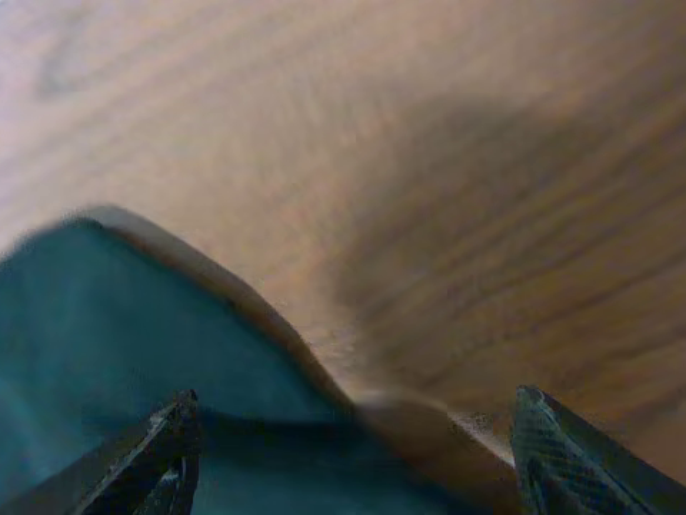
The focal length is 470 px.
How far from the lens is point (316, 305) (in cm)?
14.7

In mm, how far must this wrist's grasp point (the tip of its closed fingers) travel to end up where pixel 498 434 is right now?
45

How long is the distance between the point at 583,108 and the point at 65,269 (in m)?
0.210

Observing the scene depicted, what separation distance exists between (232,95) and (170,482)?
141 millimetres

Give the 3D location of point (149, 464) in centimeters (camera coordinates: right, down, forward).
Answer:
(-3.0, 3.2, 7.3)

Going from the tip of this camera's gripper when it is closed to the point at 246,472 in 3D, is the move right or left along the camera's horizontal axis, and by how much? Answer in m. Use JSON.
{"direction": "left", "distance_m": 0.032}

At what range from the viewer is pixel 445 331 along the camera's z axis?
0.128 metres

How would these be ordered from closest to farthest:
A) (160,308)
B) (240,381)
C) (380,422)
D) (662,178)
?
(662,178), (380,422), (240,381), (160,308)

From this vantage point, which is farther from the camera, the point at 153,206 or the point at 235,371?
the point at 153,206

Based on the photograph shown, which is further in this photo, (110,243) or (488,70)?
(110,243)

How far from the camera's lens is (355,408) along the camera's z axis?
0.136 meters

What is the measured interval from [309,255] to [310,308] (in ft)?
0.056

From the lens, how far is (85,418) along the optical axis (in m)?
0.184

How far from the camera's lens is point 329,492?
134 mm

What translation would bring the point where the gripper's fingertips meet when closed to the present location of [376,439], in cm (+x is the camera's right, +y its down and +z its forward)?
(0.8, 1.7, 3.6)

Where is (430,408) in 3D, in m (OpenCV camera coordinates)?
(0.024, 0.041, 0.126)

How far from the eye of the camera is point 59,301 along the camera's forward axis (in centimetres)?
20.5

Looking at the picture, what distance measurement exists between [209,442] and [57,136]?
0.169 m

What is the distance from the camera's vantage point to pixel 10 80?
25.5cm

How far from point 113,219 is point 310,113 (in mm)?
100

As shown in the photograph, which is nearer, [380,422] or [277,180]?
[380,422]

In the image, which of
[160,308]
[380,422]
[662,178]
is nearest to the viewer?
[662,178]

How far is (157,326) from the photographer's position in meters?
0.176

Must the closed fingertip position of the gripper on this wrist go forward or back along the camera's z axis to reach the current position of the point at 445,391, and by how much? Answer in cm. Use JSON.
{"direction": "forward", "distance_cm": 3.0}

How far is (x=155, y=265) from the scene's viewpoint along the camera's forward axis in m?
0.181

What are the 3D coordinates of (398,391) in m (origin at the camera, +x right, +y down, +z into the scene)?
(0.016, 0.038, 0.131)

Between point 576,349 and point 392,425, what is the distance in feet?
0.174
